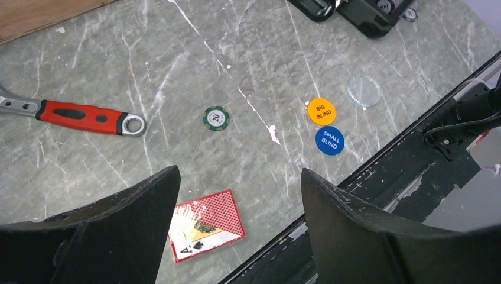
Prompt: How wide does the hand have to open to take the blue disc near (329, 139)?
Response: 4.9 cm

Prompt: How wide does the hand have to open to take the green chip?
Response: 4.1 cm

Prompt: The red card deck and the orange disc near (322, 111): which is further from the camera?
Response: the orange disc

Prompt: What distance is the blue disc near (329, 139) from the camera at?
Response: 41.0 cm

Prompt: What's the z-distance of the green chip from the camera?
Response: 38.5 cm

